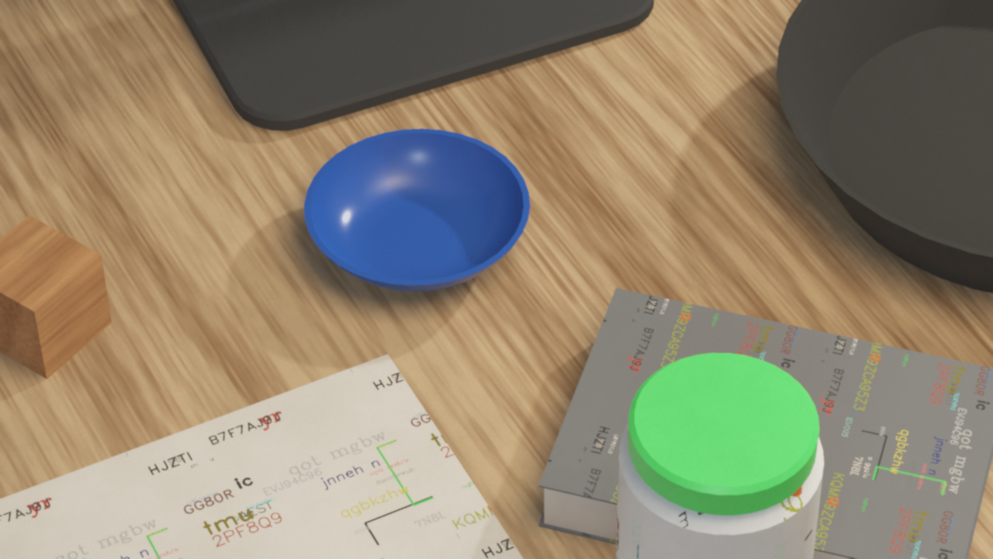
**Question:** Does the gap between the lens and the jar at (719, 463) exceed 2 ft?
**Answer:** yes

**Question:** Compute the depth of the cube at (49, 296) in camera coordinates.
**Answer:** 3.9 ft

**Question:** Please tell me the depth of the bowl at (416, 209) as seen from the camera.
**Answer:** 4.2 ft

